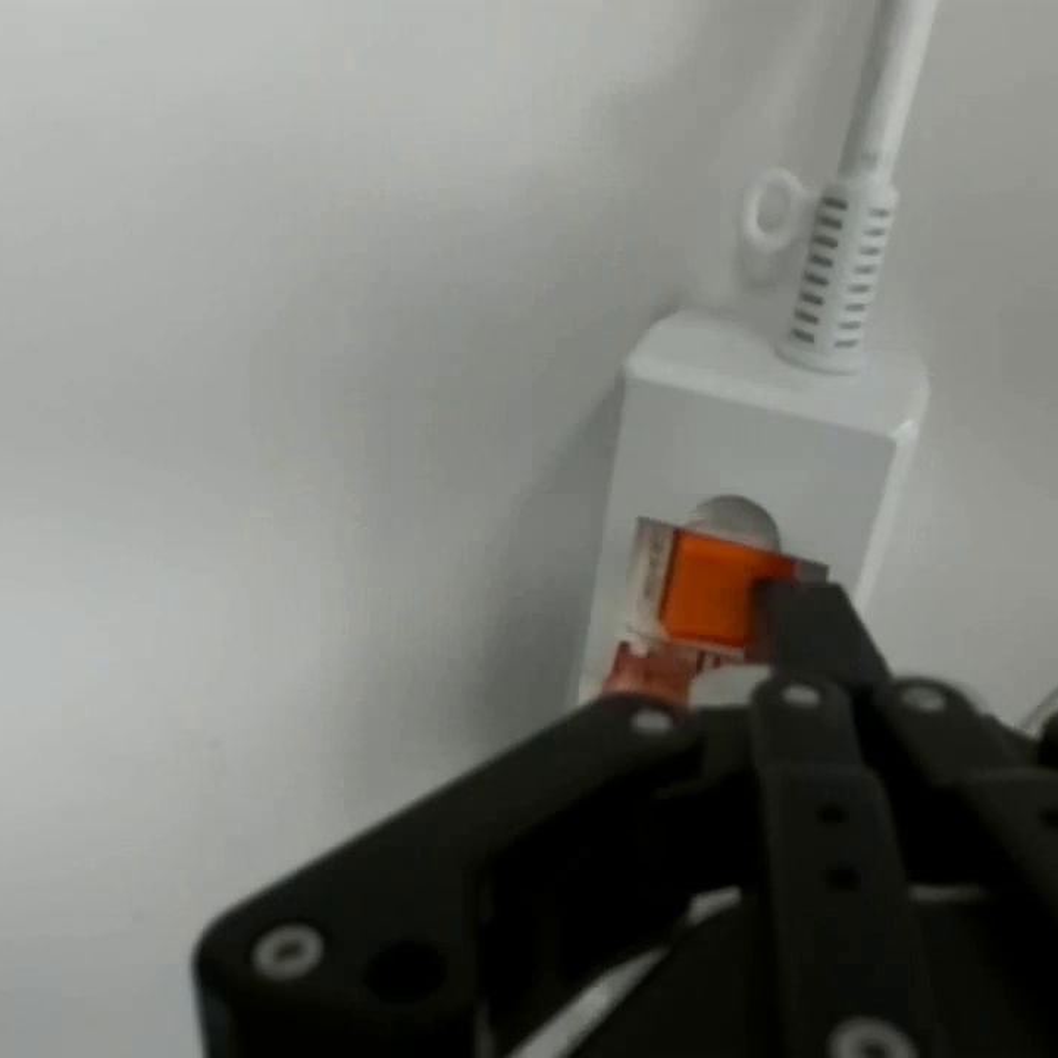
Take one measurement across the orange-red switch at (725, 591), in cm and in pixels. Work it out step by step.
Physical span ≈ 1.8 cm
Edges: (714, 643), (737, 544)
Span in the image = √((737 - 714)² + (643 - 544)²) = 102 px
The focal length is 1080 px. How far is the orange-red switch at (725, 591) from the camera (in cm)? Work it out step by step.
Distance from the camera = focal length × physical span / span in the image = 1080 × 1.8 / 102 = 19.1 cm
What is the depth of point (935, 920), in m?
0.093
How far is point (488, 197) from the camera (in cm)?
21.2
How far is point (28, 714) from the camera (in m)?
0.315
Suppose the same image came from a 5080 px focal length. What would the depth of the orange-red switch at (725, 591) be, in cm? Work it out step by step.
Distance from the camera = focal length × physical span / span in the image = 5080 × 1.8 / 102 = 89.6 cm
